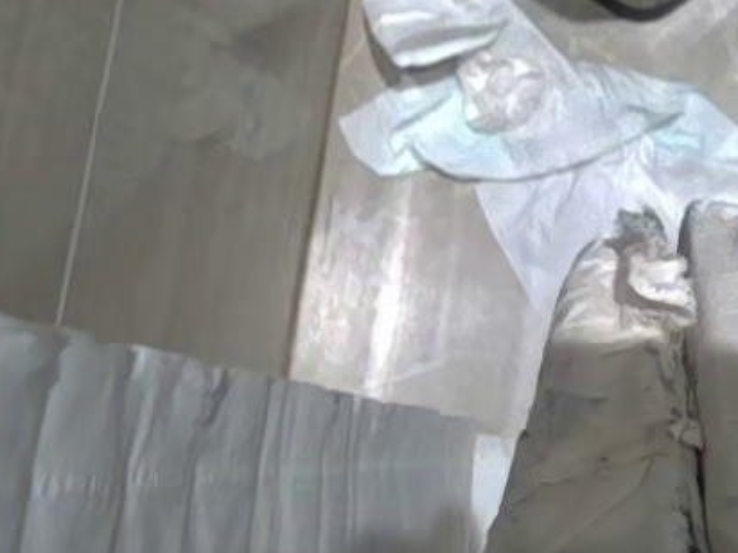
1. Depth estimate for the surface at (401, 153), please. [centimetres] Reply in plain English.
Relative to the camera, the surface at (401, 153) sits at a depth of 67.8cm.
2. Depth estimate for the surface at (85, 324), please. [centimetres] Reply in plain English.
Relative to the camera, the surface at (85, 324) sits at a depth of 42.9cm.
3. Depth estimate for the surface at (720, 149), please. [centimetres] Reply in plain English.
Relative to the camera, the surface at (720, 149) sits at a depth of 65.0cm.
4. Depth estimate for the surface at (528, 105), please. [centimetres] Reply in plain English.
Relative to the camera, the surface at (528, 105) sits at a depth of 65.6cm.
5. Depth estimate for the surface at (406, 453), please. [centimetres] Reply in plain English.
Relative to the camera, the surface at (406, 453) sits at a depth of 48.1cm.
6. Depth estimate for the surface at (212, 184), please. [centimetres] Reply in plain English.
Relative to the camera, the surface at (212, 184) sits at a depth of 52.9cm.
7. Checking: how far is the surface at (442, 70) from my camera right now in centimetres? Reply in plain English.
Looking through the camera, the surface at (442, 70) is about 66.5cm away.
